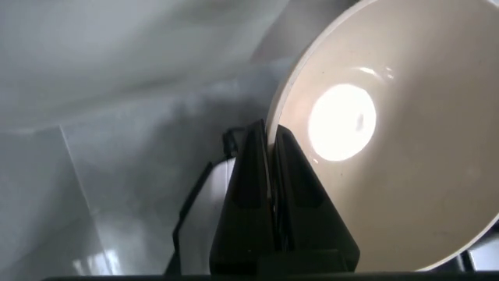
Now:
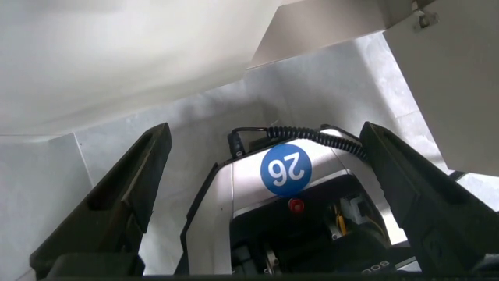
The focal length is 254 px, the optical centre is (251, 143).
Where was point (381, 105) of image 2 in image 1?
hidden
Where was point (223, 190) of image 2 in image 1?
[217, 189]
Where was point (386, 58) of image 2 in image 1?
hidden
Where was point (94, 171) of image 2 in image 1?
[81, 166]
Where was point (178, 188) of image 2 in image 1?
[167, 186]
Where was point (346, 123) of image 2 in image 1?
hidden
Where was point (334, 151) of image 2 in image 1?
hidden
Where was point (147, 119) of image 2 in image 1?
[138, 115]
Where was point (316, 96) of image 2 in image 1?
hidden
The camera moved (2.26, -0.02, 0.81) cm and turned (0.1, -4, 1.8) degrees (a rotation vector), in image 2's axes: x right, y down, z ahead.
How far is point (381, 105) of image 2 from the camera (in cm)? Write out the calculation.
In image 1: hidden, so can't triangulate
Depth by eye ~ 76.1 cm
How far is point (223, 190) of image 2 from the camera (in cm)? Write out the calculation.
In image 1: (217, 189)
Lens distortion: small
Corrected for the turn = (217, 189) rotated by (-0.1, 4, -1.8) degrees = (236, 190)
Shift in x = 236 - 223 = 13 px
Pixels from centre = 236 - 251 = -15 px
Depth = (focal length * move right - pixels from centre * move ahead) / shift = (254 * 2.26 - (-15) * 0.81) / 13 = (574.04 - (-12.15)) / 13 = 586.19 / 13 = 45.1 cm
